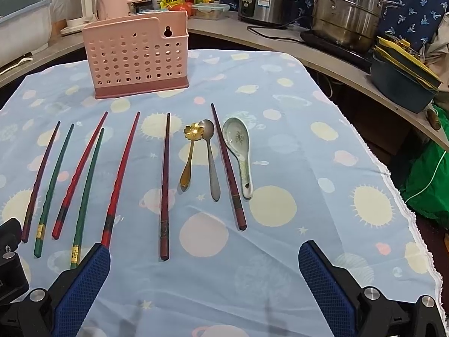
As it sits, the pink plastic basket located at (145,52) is 15.1 cm tall.
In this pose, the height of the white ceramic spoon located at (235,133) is 2.5 cm.
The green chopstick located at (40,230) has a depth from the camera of 21.1 cm.
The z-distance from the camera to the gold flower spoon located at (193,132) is 31.6 cm.
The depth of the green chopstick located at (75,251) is 20.0 cm.
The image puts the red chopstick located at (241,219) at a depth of 23.1 cm.
